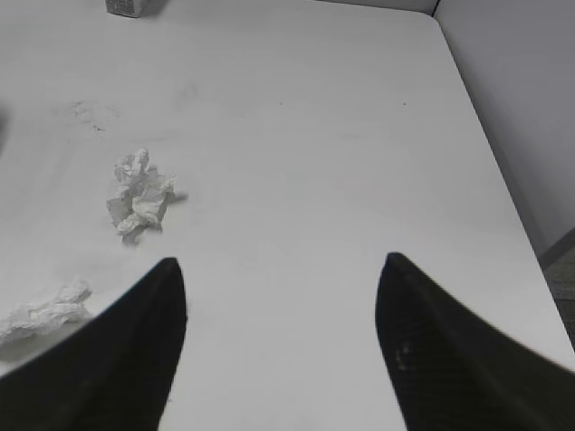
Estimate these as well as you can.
> Note to self: check how much farther the wad located at (138, 192) is from the camera than the spot at (156, 374). (in mm)
267
